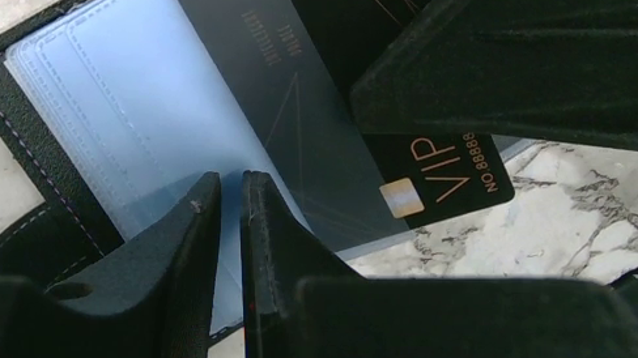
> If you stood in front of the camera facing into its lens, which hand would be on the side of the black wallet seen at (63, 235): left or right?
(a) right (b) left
a
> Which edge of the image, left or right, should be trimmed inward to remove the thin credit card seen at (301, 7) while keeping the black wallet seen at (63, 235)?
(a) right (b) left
a
